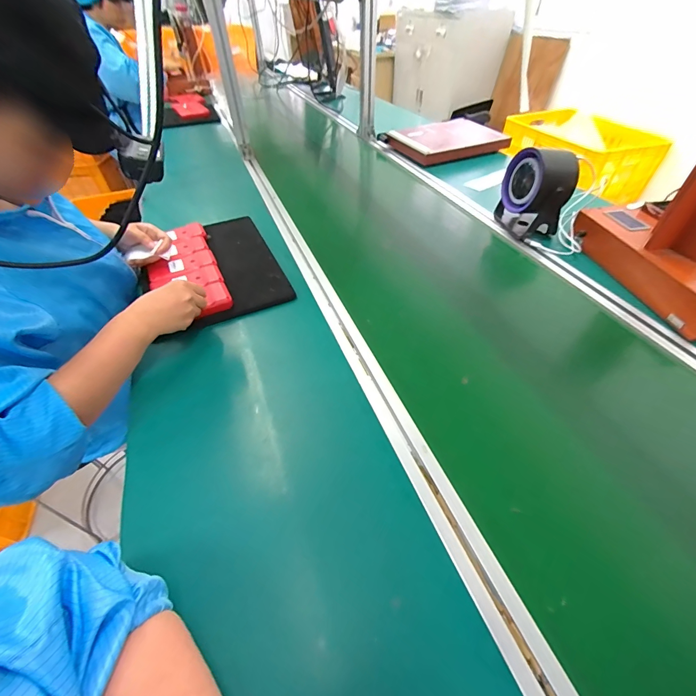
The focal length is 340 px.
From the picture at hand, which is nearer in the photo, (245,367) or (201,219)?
(245,367)

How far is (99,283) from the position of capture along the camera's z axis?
1.775 ft

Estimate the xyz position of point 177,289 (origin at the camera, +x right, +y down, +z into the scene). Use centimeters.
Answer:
(-24.2, -8.4, 48.2)

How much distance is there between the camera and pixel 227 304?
0.58 meters

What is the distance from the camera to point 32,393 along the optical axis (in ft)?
1.25

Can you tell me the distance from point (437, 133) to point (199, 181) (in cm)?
86.7

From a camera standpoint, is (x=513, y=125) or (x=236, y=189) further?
(x=513, y=125)

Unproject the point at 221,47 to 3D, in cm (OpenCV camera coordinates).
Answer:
(-37.8, -89.8, 101.1)

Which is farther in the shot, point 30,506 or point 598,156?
point 598,156

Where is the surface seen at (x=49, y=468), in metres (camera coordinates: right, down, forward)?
(-0.345, 0.140, 0.392)

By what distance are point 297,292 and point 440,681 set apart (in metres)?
0.54

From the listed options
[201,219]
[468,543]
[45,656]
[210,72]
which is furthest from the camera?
[210,72]

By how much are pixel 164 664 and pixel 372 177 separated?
1.53m

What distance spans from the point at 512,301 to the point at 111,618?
0.94 metres

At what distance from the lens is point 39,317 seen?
1.355 ft

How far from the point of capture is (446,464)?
58.3 cm

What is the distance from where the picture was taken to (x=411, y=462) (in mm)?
402

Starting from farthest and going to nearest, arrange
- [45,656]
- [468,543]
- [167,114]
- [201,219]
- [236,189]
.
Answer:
1. [167,114]
2. [236,189]
3. [201,219]
4. [468,543]
5. [45,656]

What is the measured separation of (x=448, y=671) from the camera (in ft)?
0.95

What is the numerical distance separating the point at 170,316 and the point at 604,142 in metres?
2.70

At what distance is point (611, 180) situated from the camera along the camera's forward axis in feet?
5.91

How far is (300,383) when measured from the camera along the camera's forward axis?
0.50 meters

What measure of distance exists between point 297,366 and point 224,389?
0.367 feet
